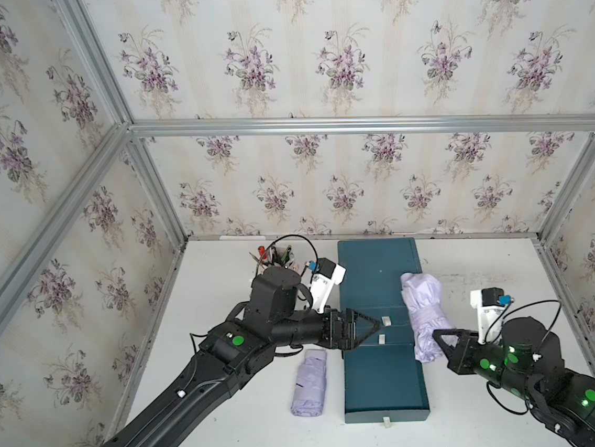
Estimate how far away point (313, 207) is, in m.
1.19
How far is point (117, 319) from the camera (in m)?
0.95
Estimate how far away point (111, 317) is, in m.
0.94
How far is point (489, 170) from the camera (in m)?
1.11
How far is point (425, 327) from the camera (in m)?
0.71
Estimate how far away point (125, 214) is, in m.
0.99
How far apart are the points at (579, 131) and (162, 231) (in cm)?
122.2
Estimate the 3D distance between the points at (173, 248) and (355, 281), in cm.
71.9
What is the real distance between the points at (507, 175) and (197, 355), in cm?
98.5
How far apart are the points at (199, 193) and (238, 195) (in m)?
0.11
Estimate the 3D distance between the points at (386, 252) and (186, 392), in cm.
54.8
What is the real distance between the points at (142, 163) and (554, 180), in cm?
115.7
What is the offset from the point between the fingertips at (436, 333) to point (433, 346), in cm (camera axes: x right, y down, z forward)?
-0.8, 1.9, -2.1
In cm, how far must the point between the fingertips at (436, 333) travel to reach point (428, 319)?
3.0
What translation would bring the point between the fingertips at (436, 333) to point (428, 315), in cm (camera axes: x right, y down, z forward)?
-1.2, -3.3, 0.9
